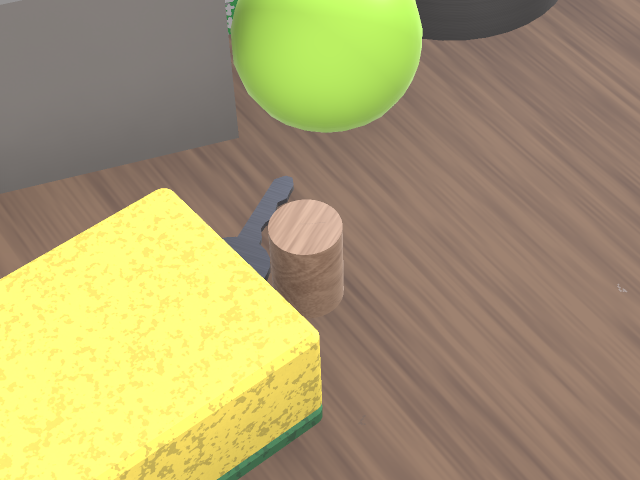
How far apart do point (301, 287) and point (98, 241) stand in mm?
62

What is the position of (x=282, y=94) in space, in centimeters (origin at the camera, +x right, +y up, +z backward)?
(-1.2, 4.7, -41.1)

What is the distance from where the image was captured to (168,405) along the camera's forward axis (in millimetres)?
321

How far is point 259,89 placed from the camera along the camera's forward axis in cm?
41.6

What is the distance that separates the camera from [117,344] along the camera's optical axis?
1.095 ft

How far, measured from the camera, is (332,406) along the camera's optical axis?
0.367 meters

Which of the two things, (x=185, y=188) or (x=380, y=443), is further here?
(x=185, y=188)

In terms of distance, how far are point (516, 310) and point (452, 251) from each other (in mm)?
30

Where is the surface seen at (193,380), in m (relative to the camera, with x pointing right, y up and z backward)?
(-0.032, -0.036, -0.326)

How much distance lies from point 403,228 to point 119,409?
129mm

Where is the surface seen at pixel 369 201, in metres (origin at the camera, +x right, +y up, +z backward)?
(0.016, 0.013, -0.420)

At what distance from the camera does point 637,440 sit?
1.171ft

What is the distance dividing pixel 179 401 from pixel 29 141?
0.132 m

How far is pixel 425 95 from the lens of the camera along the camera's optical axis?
0.454m

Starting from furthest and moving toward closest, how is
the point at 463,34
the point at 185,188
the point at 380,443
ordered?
the point at 463,34, the point at 185,188, the point at 380,443

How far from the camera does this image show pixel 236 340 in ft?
1.095

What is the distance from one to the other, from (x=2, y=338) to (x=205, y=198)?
106 mm

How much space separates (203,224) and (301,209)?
0.032 metres

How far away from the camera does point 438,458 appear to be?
1.164 ft

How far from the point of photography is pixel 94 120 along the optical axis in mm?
416

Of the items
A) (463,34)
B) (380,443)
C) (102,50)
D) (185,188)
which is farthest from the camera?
(463,34)

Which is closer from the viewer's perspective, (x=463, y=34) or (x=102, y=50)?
(x=102, y=50)
